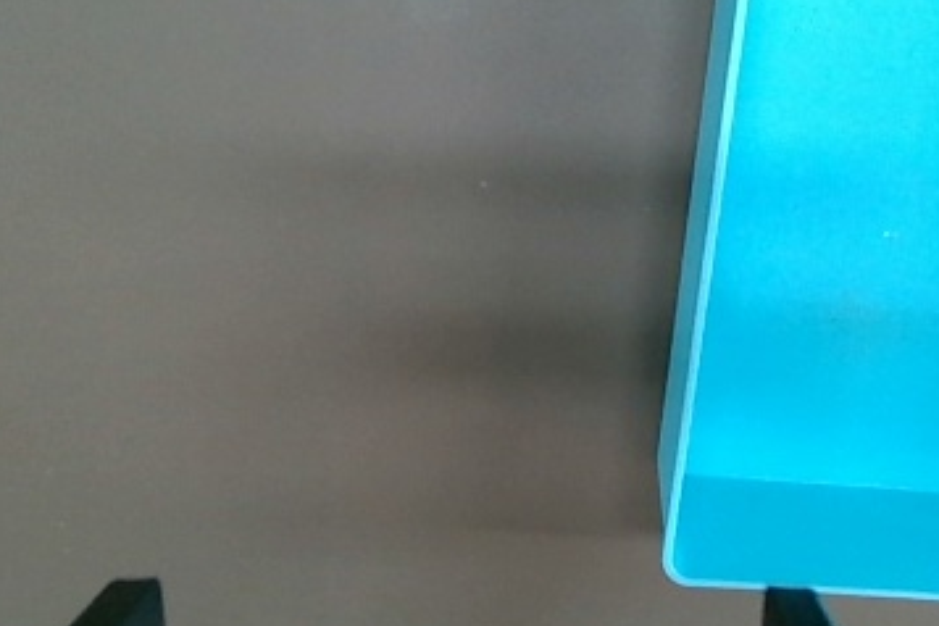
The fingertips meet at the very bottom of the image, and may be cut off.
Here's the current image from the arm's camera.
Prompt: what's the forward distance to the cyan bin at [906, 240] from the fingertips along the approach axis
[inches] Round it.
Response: 15

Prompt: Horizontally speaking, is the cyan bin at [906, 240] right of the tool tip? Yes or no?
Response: yes

